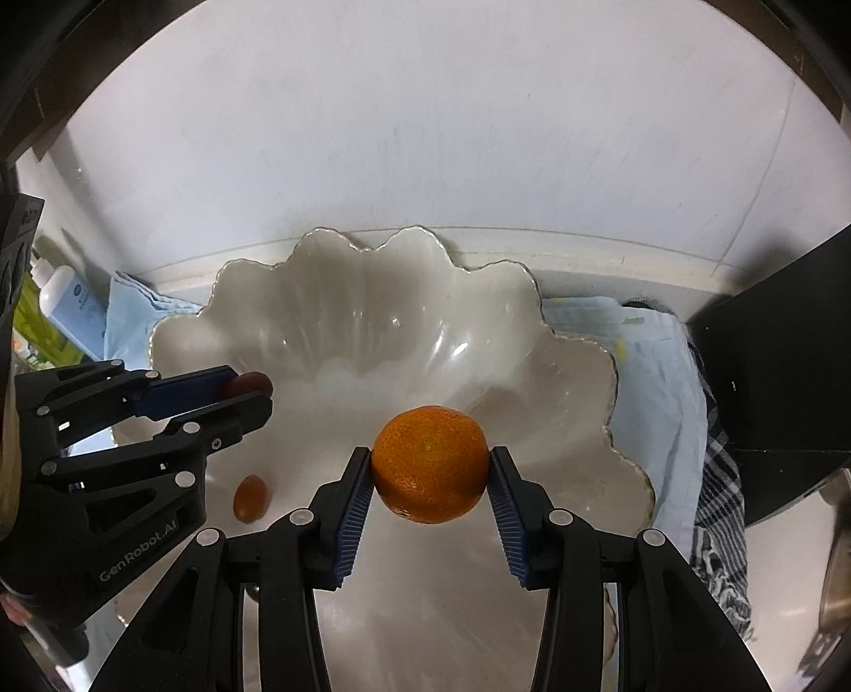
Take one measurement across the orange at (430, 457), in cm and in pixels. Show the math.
True span ≈ 4.1 cm
Edges: (430, 405), (430, 525)
Apparent span = 525 − 405 = 120 px
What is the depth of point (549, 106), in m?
0.116
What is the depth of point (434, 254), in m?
0.173
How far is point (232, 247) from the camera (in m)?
0.206
